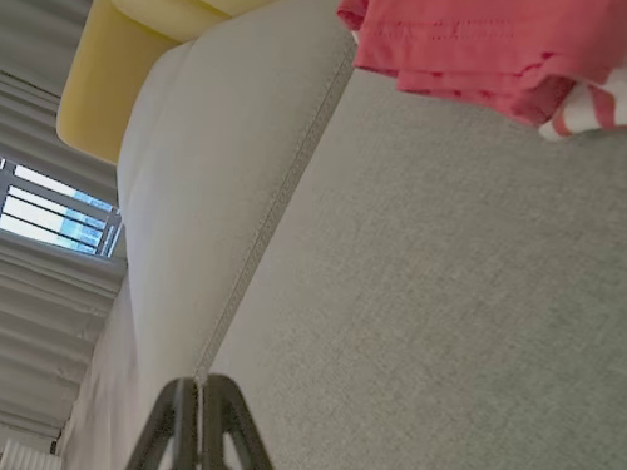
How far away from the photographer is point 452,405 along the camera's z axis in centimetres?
20.1

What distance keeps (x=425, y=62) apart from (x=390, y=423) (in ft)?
0.44

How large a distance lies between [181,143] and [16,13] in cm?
279.7

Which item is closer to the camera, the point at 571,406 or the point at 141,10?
the point at 571,406

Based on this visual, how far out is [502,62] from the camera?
0.23m

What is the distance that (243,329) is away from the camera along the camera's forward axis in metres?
0.40

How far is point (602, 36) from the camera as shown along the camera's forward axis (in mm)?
169

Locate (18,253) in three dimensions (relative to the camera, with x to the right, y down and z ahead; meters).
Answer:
(-1.785, 0.088, 3.548)

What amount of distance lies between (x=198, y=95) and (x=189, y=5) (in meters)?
0.65

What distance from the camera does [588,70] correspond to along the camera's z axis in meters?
0.17

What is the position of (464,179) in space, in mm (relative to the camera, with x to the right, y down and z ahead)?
(54, -19, 249)

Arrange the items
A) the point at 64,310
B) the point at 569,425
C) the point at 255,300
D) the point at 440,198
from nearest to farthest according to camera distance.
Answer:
the point at 569,425, the point at 440,198, the point at 255,300, the point at 64,310

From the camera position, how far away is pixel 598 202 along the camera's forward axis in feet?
0.63

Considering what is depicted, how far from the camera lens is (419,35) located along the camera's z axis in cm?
25.6

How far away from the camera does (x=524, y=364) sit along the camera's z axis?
186mm

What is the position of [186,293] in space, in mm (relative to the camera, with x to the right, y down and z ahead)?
(-138, 63, 666)

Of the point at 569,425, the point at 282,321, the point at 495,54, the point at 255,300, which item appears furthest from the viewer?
the point at 255,300

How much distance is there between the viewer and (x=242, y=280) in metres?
0.60

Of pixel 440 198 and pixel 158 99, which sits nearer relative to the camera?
pixel 440 198

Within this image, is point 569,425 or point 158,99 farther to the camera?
point 158,99

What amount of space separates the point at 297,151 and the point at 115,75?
7.380 ft

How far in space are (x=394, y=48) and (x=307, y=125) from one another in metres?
0.33

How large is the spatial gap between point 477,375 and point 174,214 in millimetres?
682
